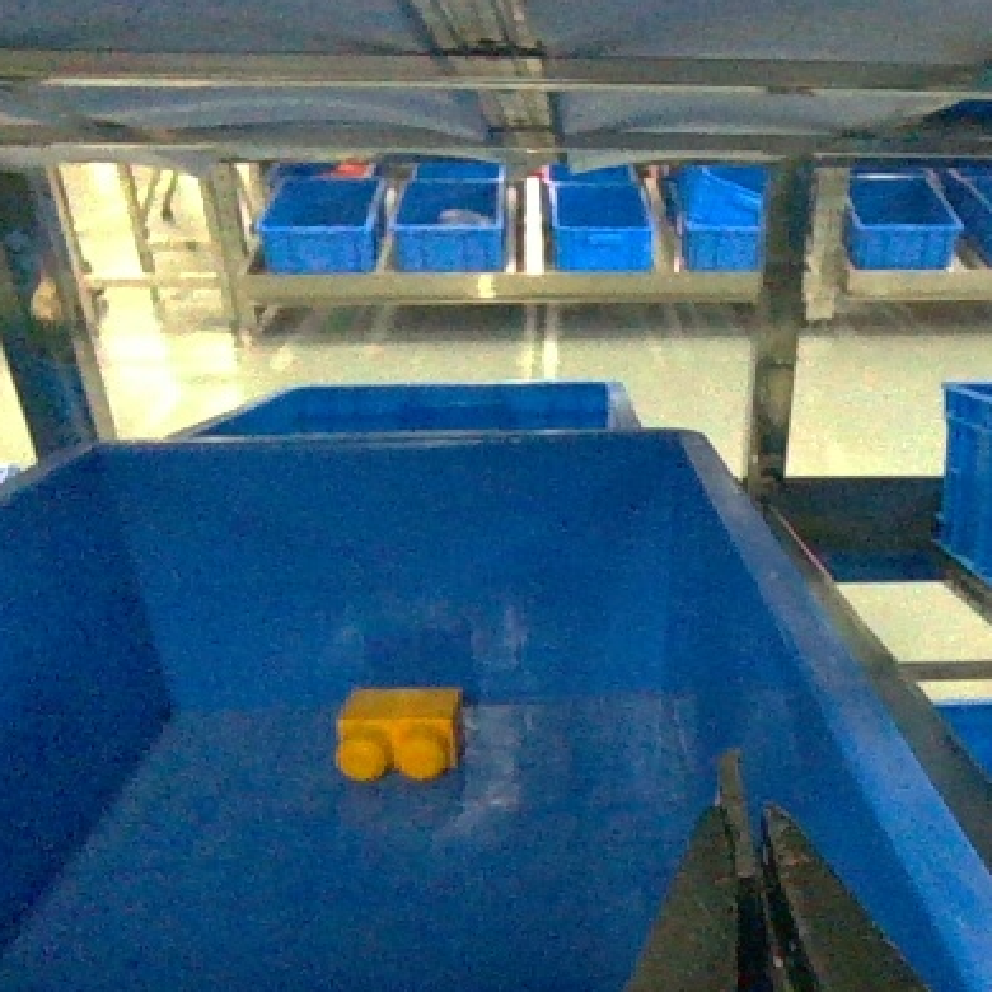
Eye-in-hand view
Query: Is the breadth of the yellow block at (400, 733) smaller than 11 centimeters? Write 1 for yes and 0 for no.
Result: 1
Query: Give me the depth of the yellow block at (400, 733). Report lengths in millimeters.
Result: 556
